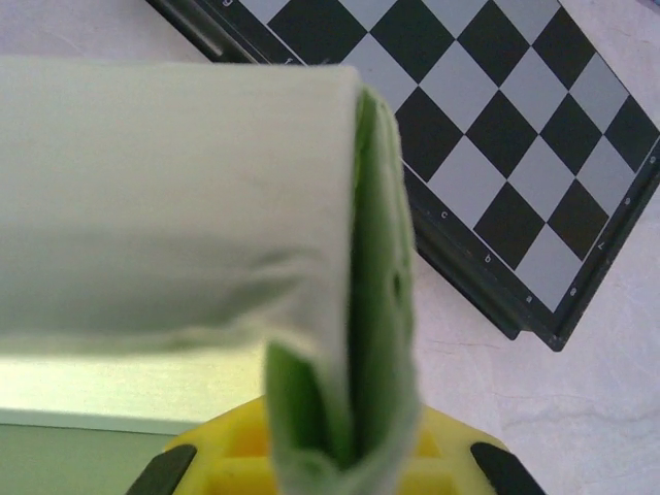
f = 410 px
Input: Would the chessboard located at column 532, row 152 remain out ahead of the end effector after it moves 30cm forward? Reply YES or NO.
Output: NO
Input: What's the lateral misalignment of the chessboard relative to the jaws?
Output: Probably 12.8cm to the right.
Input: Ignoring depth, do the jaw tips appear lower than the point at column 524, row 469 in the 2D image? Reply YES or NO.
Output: NO.
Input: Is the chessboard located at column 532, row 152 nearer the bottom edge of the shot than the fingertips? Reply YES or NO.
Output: NO.
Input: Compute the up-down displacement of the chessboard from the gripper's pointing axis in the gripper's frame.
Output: Around 1.5cm up, I think.
